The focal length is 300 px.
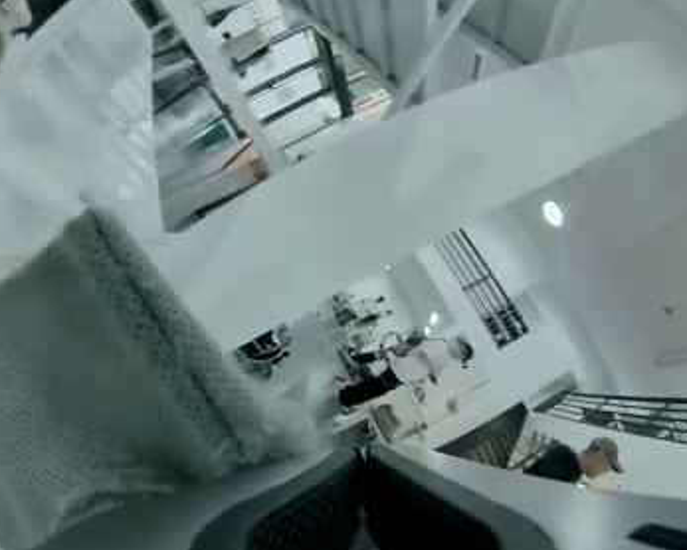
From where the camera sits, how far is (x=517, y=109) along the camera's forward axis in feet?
1.95

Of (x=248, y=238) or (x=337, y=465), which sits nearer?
(x=337, y=465)

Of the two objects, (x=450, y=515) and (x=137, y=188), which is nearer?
(x=450, y=515)

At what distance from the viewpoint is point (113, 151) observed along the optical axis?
0.76 meters

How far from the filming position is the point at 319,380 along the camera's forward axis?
293.6 centimetres

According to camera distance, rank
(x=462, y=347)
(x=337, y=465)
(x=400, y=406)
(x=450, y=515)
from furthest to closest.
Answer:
(x=462, y=347) → (x=400, y=406) → (x=337, y=465) → (x=450, y=515)

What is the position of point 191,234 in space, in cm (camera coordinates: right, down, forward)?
(-32.9, -9.2, 61.3)

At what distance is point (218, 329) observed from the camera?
0.68m

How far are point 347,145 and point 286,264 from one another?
0.28 metres

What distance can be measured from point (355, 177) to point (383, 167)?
6.0cm

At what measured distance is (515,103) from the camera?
0.59 m

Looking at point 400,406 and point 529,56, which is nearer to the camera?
point 529,56

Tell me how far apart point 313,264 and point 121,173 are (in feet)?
2.21

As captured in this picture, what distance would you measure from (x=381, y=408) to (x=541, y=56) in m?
2.72

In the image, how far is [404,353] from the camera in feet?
10.46

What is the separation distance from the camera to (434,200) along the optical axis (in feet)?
2.13

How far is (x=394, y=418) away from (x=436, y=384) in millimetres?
673

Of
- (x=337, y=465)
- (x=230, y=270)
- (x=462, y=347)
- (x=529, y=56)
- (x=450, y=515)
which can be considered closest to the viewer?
(x=450, y=515)

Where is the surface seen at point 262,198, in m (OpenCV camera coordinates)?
(-0.167, -0.160, 0.607)

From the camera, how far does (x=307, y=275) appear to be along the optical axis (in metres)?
0.67

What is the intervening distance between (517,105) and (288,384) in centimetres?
212.0

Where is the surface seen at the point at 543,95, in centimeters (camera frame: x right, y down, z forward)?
(47.2, -44.4, 59.0)

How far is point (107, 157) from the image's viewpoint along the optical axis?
0.72m
